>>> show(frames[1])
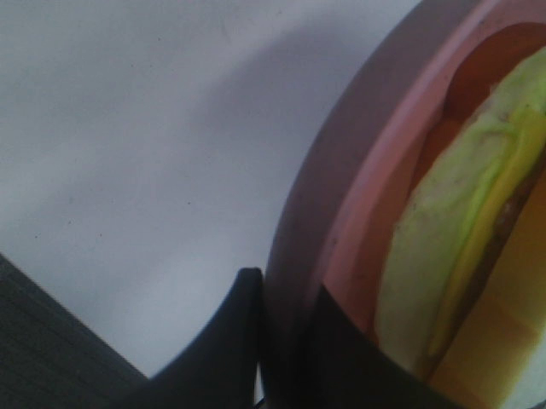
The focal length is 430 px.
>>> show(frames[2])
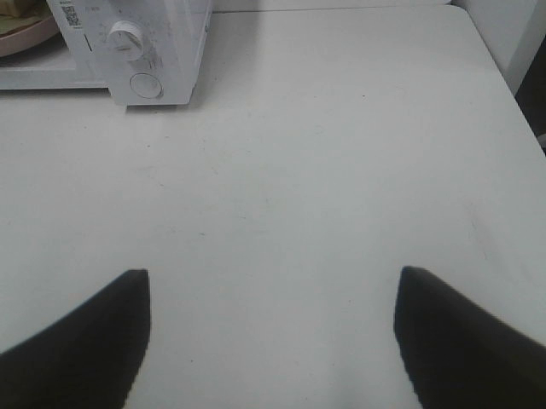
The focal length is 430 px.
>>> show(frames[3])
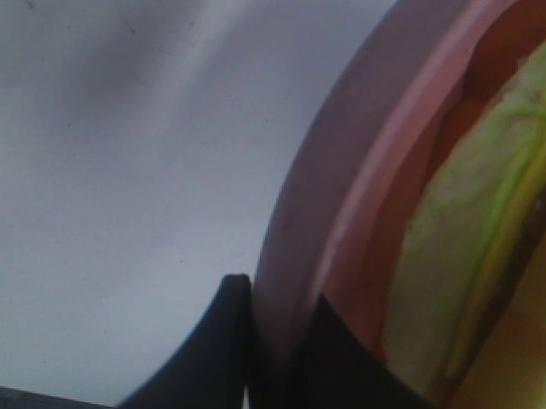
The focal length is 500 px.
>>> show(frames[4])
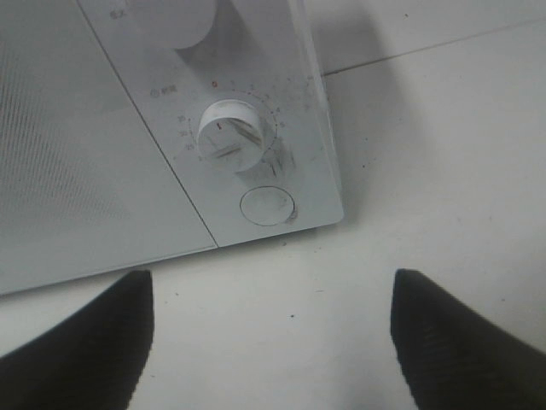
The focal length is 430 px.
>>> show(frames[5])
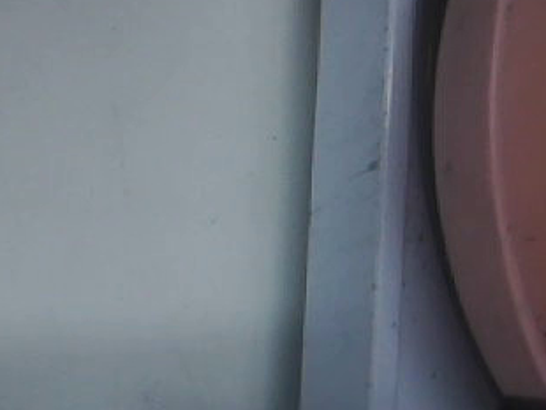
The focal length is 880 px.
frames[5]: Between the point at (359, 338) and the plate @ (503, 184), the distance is 5.6 cm.
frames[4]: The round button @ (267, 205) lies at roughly 27.8 cm from the camera.
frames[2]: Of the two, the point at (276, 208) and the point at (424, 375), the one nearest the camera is the point at (424, 375).
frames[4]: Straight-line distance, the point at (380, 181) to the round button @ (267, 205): 10.5 cm.
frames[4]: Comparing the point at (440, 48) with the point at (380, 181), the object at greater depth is the point at (440, 48).
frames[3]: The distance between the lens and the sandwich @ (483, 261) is 12.5 cm.
